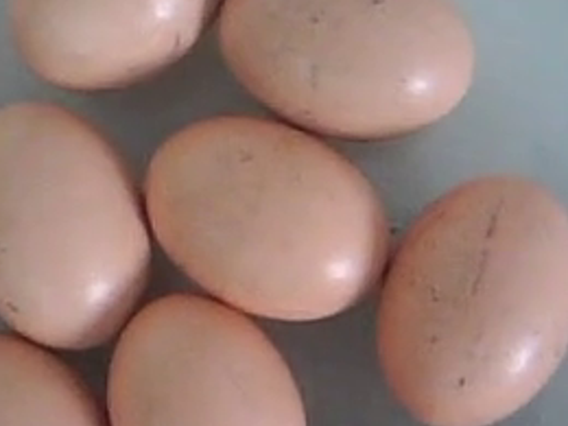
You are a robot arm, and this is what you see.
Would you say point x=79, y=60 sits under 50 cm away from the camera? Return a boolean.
True

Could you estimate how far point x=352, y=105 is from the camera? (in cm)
About 23.9 cm.

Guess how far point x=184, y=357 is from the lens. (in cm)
About 23.7 cm.

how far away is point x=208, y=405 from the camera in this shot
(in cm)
Point x=208, y=405 sits about 23.3 cm away.

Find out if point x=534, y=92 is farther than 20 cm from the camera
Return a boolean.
True

